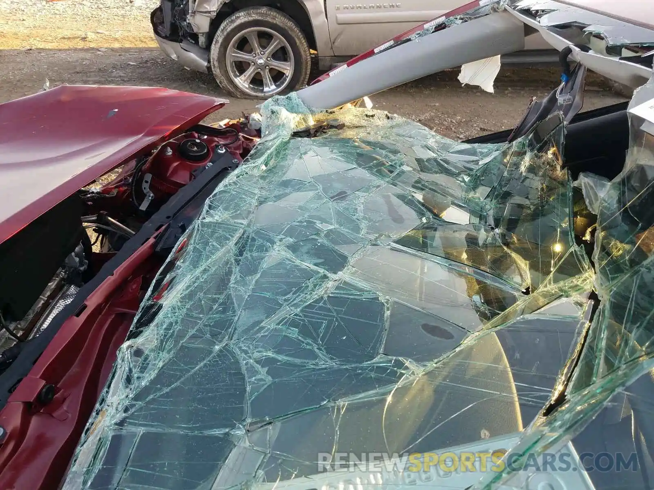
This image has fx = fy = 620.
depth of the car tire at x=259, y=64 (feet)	15.7
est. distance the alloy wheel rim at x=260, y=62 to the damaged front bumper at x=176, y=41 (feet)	2.3
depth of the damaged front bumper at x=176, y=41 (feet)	16.0
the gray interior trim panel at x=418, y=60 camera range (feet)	8.4
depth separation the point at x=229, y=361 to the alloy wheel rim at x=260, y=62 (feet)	9.6
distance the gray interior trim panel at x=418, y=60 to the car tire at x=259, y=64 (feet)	8.2
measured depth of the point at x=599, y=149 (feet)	7.9
